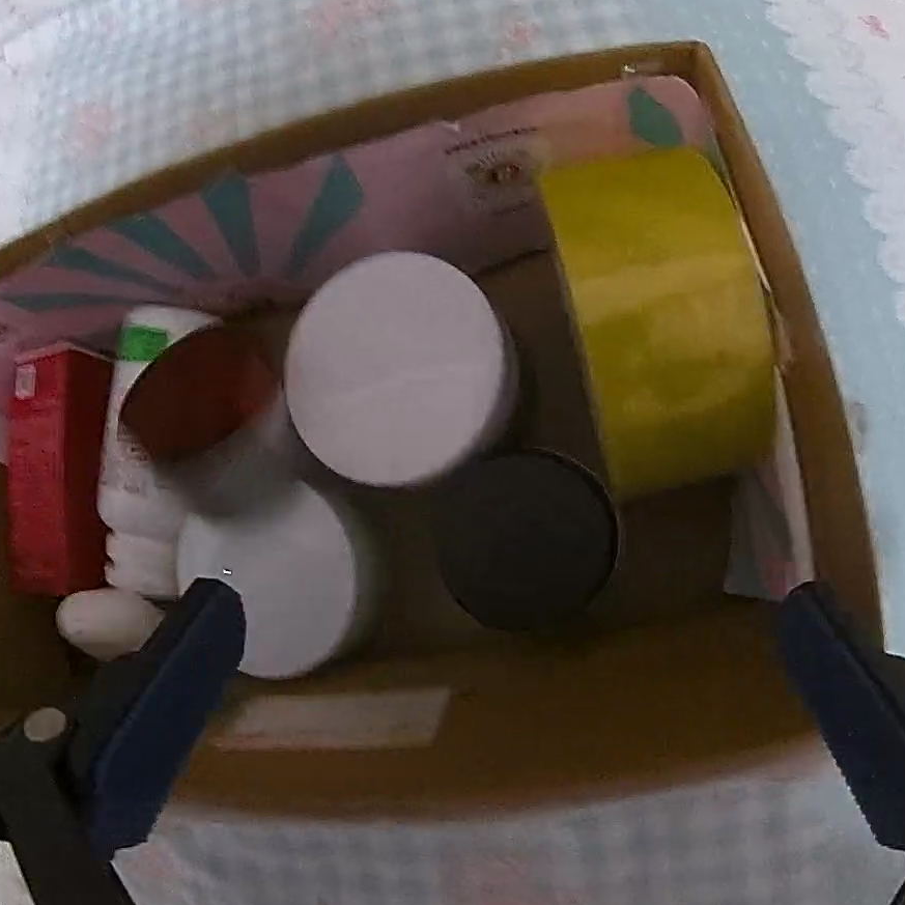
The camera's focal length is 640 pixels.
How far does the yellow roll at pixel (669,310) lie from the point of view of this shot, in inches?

4.9 inches.

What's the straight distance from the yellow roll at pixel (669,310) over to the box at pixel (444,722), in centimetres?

11.1 centimetres.

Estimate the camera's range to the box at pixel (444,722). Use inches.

5.6 inches.

